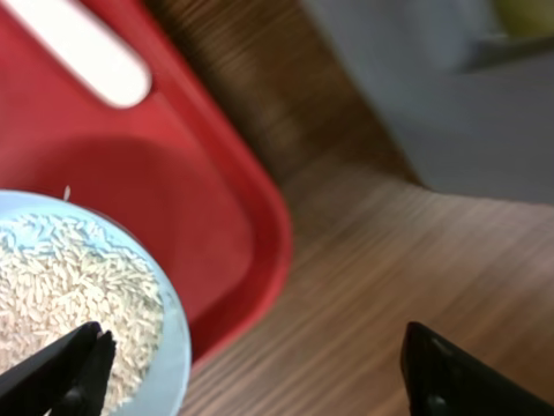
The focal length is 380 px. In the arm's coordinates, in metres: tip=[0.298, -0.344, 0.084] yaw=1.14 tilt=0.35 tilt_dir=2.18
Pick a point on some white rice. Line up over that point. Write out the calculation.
White rice: pixel (49, 289)
Spot straight below the gripper: (221, 250)
Gap right in the picture ≈ -0.072 m
Gap up in the picture ≈ -0.008 m
Picture right, in the arm's axes = (cos(yaw), sin(yaw)) = (cos(1.14), sin(1.14)) = (0.418, 0.909)
Picture up, in the arm's axes = (-sin(yaw), cos(yaw)) = (-0.909, 0.418)
Move = gap right * picture right + gap up * picture up = -0.072 * (0.418, 0.909) + (-0.008) * (-0.909, 0.418) = (-0.023, -0.069) m
Target = tip + move = (0.298, -0.344) + (-0.023, -0.069) = (0.275, -0.413) m
Distance to move = sqrt((-0.023)^2 + (-0.069)^2) = 0.073 m
Lined up to begin with (within 0.02 m)? 0.073 >= 0.02, so no
